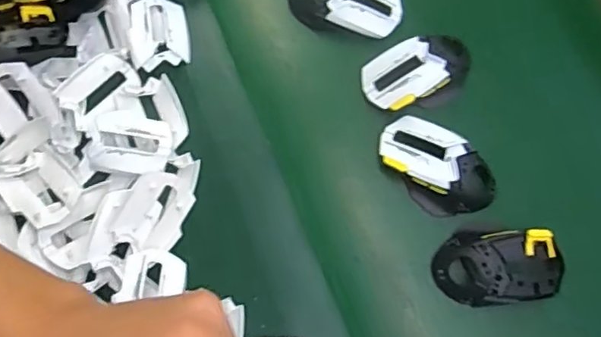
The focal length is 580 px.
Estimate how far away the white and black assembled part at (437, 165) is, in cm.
57.4
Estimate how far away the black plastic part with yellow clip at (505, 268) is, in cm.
54.4
